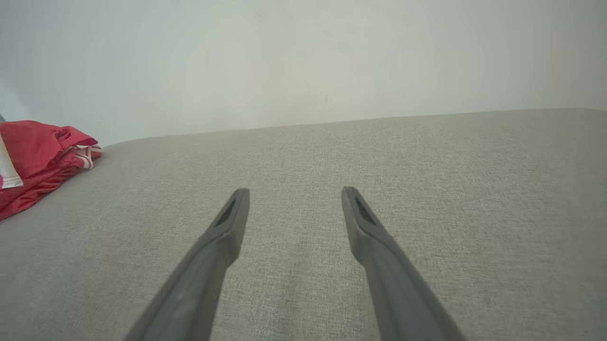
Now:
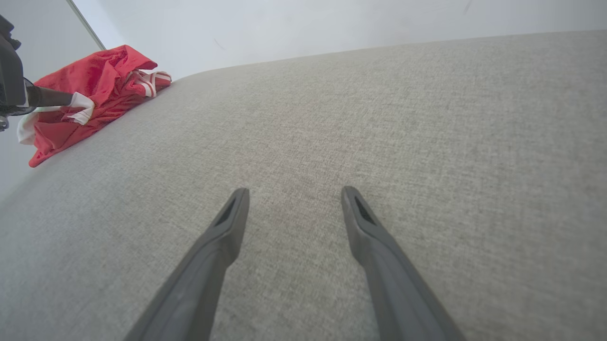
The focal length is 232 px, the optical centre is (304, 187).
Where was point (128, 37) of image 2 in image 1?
[61, 122]
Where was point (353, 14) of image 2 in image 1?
[268, 114]
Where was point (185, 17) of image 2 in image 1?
[126, 107]
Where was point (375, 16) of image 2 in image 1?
[283, 116]
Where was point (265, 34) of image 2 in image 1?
[201, 124]
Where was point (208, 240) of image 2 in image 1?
on the gripper
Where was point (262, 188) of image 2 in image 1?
hidden
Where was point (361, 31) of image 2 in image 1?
[275, 125]
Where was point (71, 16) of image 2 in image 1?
out of view
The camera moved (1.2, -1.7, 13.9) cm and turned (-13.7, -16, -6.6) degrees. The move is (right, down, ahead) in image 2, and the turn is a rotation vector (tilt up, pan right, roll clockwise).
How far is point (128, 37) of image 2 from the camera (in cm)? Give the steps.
In image 1: (61, 122)
Lens distortion: too large to triangulate
Depth by eye ~ 82.3 cm
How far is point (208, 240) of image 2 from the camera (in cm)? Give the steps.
In image 1: it moves with the camera, so can't triangulate
Depth by eye ~ 8.1 cm
